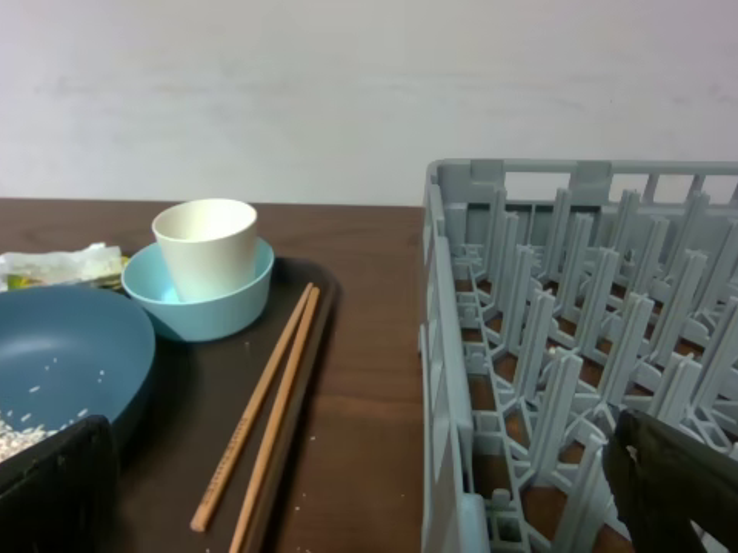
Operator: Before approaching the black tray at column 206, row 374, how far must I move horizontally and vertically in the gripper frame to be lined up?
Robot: You'd move 4.2in left and 5.6in down.
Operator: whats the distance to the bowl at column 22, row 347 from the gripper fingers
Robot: Something like 14.3in.
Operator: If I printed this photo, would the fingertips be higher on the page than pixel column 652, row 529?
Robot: Yes.
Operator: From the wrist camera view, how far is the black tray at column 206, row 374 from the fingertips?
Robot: Something like 11.1in.
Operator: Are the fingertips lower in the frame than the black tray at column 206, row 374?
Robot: Yes.
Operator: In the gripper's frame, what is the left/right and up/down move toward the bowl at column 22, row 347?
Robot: Go 9.7in left and 5.1in down.
